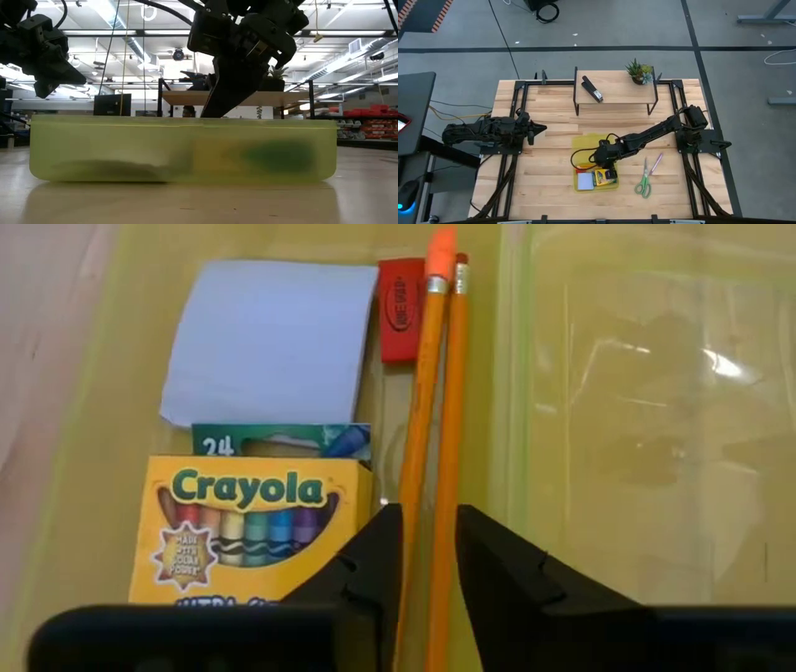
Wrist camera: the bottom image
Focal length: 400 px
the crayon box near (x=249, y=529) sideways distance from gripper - 2.2 inches to the left.
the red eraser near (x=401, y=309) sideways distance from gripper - 0.3 inches to the left.
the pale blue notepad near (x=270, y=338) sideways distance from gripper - 2.4 inches to the left.
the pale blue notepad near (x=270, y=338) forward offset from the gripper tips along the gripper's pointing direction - 2.7 inches.
